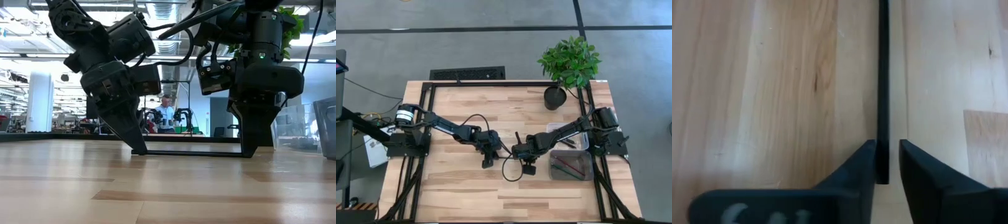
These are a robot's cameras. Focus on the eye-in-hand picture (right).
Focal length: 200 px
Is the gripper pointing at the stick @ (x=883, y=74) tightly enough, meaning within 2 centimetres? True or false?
False
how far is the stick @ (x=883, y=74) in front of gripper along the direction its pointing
The stick @ (x=883, y=74) is 0.010 metres ahead.
